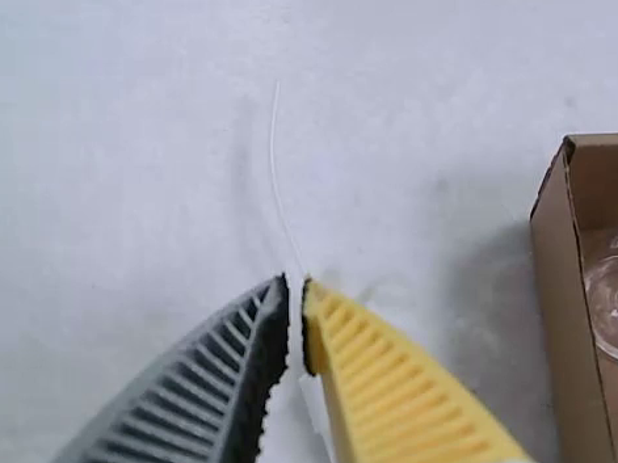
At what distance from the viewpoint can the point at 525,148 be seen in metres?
0.220

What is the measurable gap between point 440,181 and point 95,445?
6.30 inches

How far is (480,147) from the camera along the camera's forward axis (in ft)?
0.726

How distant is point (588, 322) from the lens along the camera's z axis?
15.5 centimetres

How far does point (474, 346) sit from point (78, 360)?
0.127 metres

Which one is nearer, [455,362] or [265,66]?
[455,362]

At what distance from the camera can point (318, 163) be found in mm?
222

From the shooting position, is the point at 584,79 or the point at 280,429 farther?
the point at 584,79

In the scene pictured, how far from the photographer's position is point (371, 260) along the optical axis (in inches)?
8.04

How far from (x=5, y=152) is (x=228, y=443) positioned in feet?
0.628

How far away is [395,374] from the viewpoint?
10.1 cm

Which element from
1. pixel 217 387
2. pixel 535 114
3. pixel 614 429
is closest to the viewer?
pixel 217 387

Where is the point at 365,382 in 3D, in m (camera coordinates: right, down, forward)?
(0.010, 0.025, 0.101)

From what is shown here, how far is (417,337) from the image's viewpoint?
194mm

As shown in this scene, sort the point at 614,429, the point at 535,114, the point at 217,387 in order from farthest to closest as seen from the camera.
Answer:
the point at 535,114
the point at 614,429
the point at 217,387

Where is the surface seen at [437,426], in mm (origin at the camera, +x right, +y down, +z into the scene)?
(19, 29, 88)

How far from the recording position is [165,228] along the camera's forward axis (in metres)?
0.215

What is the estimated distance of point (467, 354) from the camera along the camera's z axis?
0.620 ft

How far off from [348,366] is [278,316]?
2.3 cm

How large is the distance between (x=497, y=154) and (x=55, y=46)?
18.9 cm

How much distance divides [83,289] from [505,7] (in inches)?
8.03

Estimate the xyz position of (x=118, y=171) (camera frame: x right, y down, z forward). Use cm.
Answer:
(-7.2, -2.3, 22.7)

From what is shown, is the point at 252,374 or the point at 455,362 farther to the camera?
the point at 455,362
